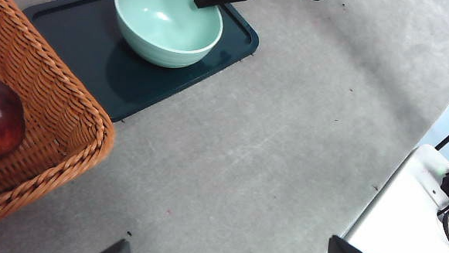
Question: In this photo, which way must the bowl at (167, 19) travel vertically to reach the basket at (54, 124): up or down?
Answer: down

Question: The bowl at (167, 19): move left or right to align with the gripper?
Answer: right

Question: Imagine someone sliding the basket at (54, 124) over to the bowl at (167, 19). Right or left, in the image?
Answer: right

